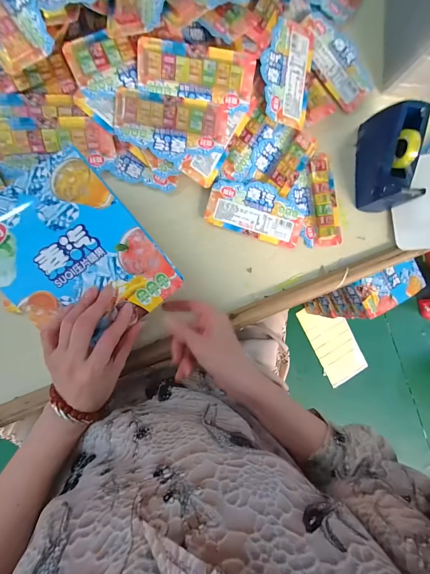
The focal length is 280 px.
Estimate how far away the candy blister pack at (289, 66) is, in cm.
40.7
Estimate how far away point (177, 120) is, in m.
0.368
